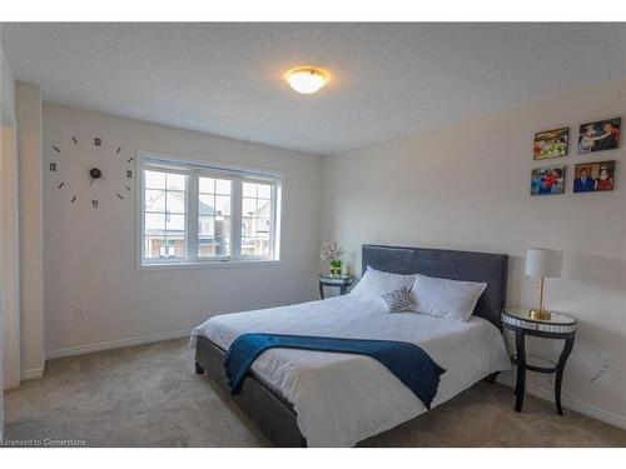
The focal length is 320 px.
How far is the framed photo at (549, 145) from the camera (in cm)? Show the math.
Edges: (532, 143), (569, 143)
Actual size ≈ 28.9 cm
Size in pixels = 569 - 532 = 37 px
Depth = focal length · actual size / size in pixels = 320 · 28.9 / 37 = 249.9 cm
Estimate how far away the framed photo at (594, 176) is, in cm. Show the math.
Edges: (573, 177), (615, 177)
Actual size ≈ 30.4 cm
Size in pixels = 615 - 573 = 42 px
Depth = focal length · actual size / size in pixels = 320 · 30.4 / 42 = 231.6 cm
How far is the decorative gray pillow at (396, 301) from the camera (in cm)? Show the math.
Edges: (385, 306), (412, 296)
Actual size ≈ 26.9 cm
Size in pixels = √((412 - 385)² + (306 - 296)²) = 29 px
Depth = focal length · actual size / size in pixels = 320 · 26.9 / 29 = 296.8 cm
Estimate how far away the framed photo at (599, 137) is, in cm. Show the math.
Edges: (578, 134), (620, 134)
Actual size ≈ 31.1 cm
Size in pixels = 620 - 578 = 42 px
Depth = focal length · actual size / size in pixels = 320 · 31.1 / 42 = 237.0 cm
